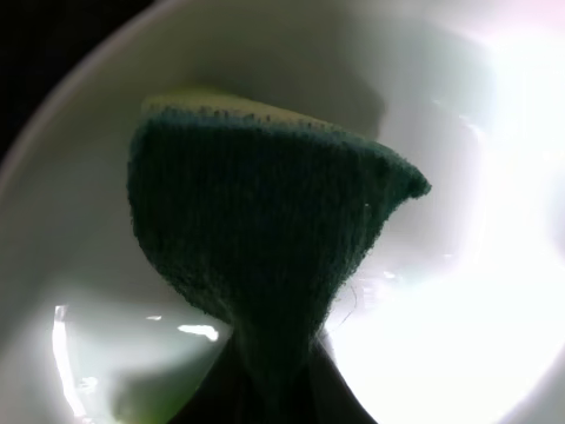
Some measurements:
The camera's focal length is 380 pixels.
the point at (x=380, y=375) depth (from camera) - 13 cm
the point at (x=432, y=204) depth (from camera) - 11 cm
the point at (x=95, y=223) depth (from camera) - 9 cm
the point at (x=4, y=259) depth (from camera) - 9 cm
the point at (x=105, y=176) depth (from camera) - 9 cm
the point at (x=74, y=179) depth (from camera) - 9 cm
